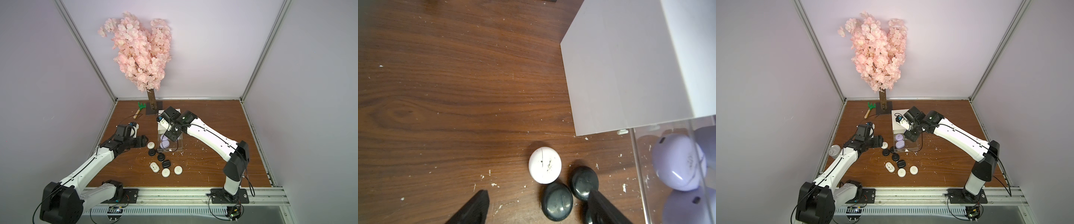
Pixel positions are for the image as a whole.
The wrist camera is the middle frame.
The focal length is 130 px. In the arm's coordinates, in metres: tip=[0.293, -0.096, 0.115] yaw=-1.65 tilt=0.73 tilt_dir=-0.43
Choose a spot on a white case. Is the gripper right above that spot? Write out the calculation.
White case: pixel (545, 167)
Where the gripper would land: (517, 169)
Offset right in the image ≈ 0.036 m
Offset up in the image ≈ 0.004 m
Image right, in the arm's axes = (cos(yaw), sin(yaw)) = (cos(-1.65), sin(-1.65)) = (-0.079, -0.997)
Image up, in the arm's axes = (-sin(yaw), cos(yaw)) = (0.997, -0.079)
Move = offset right * image right + offset up * image up = 0.036 * (-0.079, -0.997) + 0.004 * (0.997, -0.079) = (0.001, -0.036) m
Target = tip + move = (0.293, -0.096) + (0.001, -0.036) = (0.294, -0.132) m
Distance to move = sqrt(0.001^2 + (-0.036)^2) = 0.036 m
Lined up (within 0.02 m)? 0.036 >= 0.02, so no
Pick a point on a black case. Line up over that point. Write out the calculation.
Black case: pixel (557, 201)
Where the gripper would land: (517, 169)
Offset right in the image ≈ 0.053 m
Offset up in the image ≈ -0.039 m
Image right, in the arm's axes = (cos(yaw), sin(yaw)) = (cos(-1.65), sin(-1.65)) = (-0.079, -0.997)
Image up, in the arm's axes = (-sin(yaw), cos(yaw)) = (0.997, -0.079)
Move = offset right * image right + offset up * image up = 0.053 * (-0.079, -0.997) + (-0.039) * (0.997, -0.079) = (-0.043, -0.050) m
Target = tip + move = (0.293, -0.096) + (-0.043, -0.050) = (0.250, -0.146) m
Distance to move = sqrt((-0.043)^2 + (-0.050)^2) = 0.066 m
Lined up before moving (within 0.02 m)? 0.066 >= 0.02, so no
